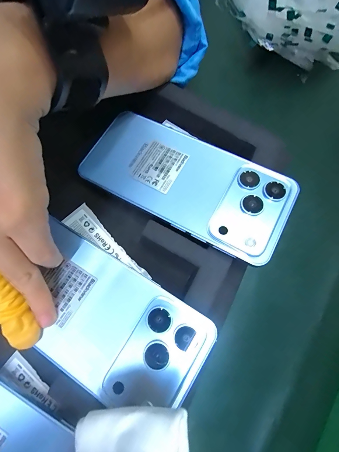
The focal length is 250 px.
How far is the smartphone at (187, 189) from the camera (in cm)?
19.4
